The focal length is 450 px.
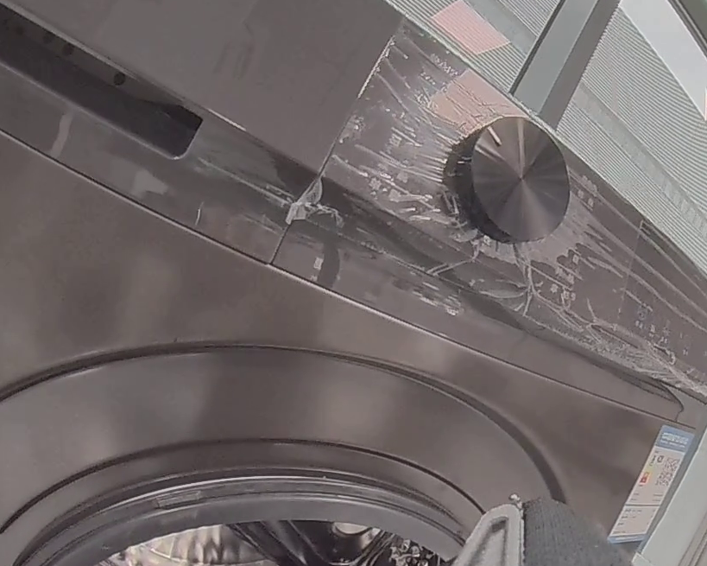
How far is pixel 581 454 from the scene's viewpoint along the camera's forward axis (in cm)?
25.5

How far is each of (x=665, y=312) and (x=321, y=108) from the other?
9.72 inches

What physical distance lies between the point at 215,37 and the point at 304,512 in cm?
20.5

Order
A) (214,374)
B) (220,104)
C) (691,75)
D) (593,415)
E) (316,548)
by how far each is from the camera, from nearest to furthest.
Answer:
(220,104)
(214,374)
(593,415)
(316,548)
(691,75)

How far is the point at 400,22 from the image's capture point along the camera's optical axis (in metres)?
0.179

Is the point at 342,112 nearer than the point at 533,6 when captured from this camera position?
Yes

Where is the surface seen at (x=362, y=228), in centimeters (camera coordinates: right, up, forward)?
(0.3, 2.2, 18.5)

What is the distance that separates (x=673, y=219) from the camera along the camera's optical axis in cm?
126.9

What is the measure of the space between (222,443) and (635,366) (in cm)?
24.5

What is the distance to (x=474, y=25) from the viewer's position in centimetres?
97.5

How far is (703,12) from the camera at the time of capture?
1.051m

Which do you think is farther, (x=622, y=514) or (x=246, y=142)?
(x=622, y=514)

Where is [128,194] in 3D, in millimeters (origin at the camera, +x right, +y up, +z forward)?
(-83, 30, 164)

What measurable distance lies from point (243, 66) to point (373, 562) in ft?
2.048

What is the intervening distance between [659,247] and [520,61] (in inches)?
38.87

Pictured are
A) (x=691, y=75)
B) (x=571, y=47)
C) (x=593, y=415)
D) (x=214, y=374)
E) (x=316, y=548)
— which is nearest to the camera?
(x=214, y=374)

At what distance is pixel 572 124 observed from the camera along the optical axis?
103.6 cm

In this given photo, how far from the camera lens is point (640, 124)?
3.685 ft

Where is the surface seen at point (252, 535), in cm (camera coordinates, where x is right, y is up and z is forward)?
(-14.0, -30.3, 53.2)

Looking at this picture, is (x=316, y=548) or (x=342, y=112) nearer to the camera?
(x=342, y=112)

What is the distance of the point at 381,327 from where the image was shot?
199mm

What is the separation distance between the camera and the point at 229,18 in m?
0.156

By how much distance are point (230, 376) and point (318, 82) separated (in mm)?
122
